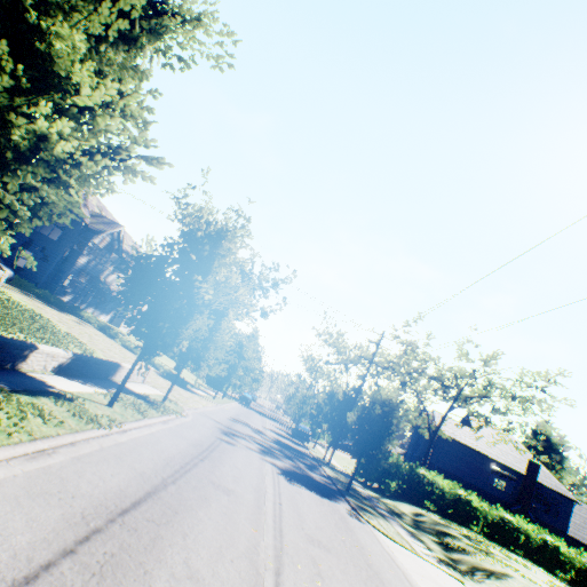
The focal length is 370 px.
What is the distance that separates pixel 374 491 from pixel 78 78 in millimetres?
31992

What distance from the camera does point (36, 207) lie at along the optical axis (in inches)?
155

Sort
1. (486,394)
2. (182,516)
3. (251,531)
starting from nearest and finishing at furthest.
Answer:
(182,516) → (251,531) → (486,394)

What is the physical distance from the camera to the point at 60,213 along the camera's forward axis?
171 inches

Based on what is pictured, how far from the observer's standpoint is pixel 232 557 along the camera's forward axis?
620 centimetres

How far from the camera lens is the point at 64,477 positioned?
5.79 m

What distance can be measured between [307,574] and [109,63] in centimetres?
896

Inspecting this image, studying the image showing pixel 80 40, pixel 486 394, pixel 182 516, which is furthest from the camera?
pixel 486 394

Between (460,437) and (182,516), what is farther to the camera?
(460,437)

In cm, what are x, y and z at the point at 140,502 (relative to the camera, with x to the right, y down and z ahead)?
(-270, 366, 634)

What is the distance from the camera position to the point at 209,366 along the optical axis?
1758 cm

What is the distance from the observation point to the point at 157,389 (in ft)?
67.0

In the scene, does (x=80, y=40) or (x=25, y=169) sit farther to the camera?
(x=25, y=169)

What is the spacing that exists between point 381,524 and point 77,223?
3205cm

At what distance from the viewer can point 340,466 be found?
34587 millimetres

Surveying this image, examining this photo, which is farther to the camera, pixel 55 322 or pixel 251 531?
pixel 55 322

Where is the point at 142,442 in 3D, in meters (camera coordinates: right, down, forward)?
(-4.15, 4.05, 9.85)

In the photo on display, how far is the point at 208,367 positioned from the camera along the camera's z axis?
57.6 feet

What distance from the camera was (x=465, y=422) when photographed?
48472mm

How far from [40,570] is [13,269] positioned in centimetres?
3421

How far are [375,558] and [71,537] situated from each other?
9247mm

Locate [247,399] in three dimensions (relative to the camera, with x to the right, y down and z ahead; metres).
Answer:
(-7.28, 16.41, 56.56)

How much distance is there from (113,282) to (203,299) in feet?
109
